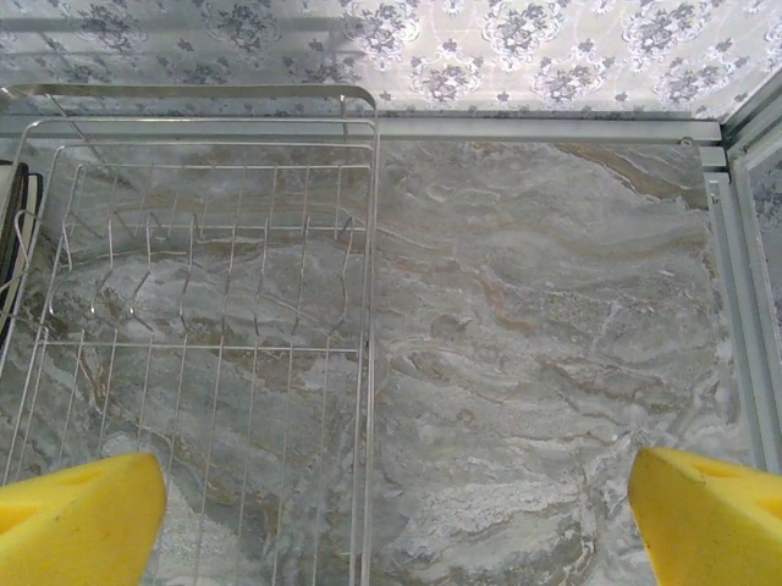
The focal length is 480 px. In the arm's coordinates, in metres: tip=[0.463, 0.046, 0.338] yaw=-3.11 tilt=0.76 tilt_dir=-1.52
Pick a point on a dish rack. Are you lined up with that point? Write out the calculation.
Dish rack: at (191, 324)
Going straight down, the gripper lands at: (406, 457)
Offset right in the picture ≈ -0.190 m
Offset up in the picture ≈ 0.117 m
Picture right, in the arm's axes = (cos(yaw), sin(yaw)) = (cos(-3.11), sin(-3.11)) = (-1.000, -0.032)
Picture up, in the arm's axes = (-sin(yaw), cos(yaw)) = (0.032, -1.000)
Move = offset right · picture right + offset up · picture up = -0.190 · (-1.000, -0.032) + 0.117 · (0.032, -1.000) = (0.194, -0.111) m
New position = tip + move = (0.463, 0.046) + (0.194, -0.111) = (0.657, -0.065) m
Distance to move = √(0.194² + (-0.111)²) = 0.224 m
Lined up (within 0.02 m)? 0.224 ≥ 0.02, so no
